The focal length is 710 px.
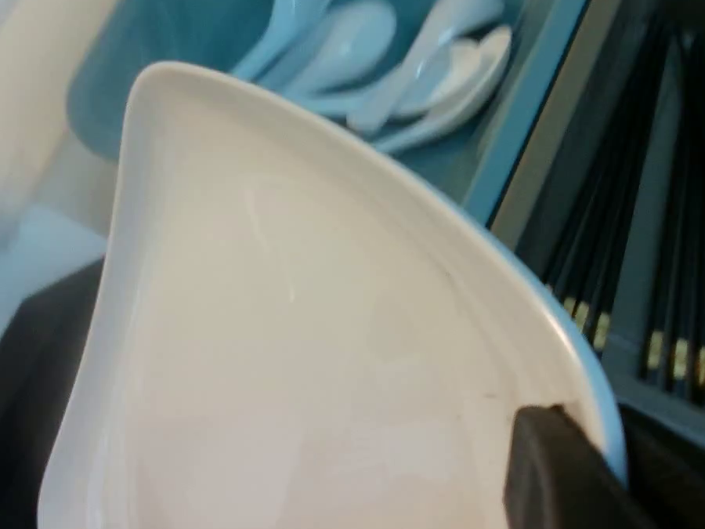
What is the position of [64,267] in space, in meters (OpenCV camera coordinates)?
(-0.184, 0.002, 0.446)

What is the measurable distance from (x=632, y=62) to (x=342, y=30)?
0.188 meters

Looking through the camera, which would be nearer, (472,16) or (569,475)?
(569,475)

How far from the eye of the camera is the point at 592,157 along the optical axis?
1.483 feet

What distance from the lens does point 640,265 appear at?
0.433 meters

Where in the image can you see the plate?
(285, 353)

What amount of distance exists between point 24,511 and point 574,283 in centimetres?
34.1

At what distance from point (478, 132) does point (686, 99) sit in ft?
0.439

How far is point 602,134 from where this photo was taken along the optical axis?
0.457 meters

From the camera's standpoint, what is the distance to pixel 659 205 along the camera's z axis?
446 mm

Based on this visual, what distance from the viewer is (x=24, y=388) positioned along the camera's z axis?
39.7 cm

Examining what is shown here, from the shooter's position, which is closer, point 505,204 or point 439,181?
point 505,204

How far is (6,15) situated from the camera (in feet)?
1.163

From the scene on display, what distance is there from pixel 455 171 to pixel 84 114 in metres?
0.226

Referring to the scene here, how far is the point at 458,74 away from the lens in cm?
45.1

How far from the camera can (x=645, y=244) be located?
43.8 cm

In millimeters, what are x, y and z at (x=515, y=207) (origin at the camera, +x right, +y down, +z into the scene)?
(80, -28, 353)
